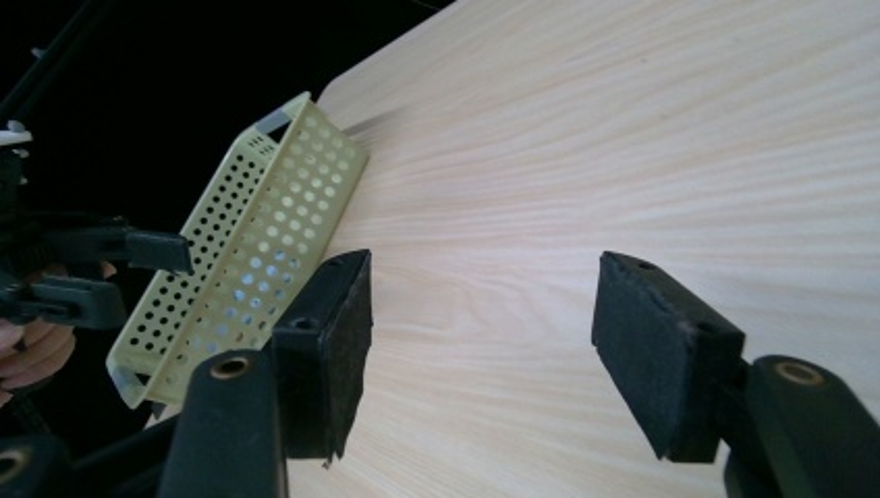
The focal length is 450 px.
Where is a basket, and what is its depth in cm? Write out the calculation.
Location: (266, 212)
Edge pixels: (158, 401), (325, 119)
Apparent size = sqrt((325 - 158)^2 + (401 - 119)^2) = 328 px
Physical size ≈ 26.9 cm
Depth = focal length * physical size / apparent size = 450 * 26.9 / 328 = 36.9 cm
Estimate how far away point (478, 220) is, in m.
0.286
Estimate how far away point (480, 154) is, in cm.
32.1
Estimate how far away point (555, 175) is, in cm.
25.7
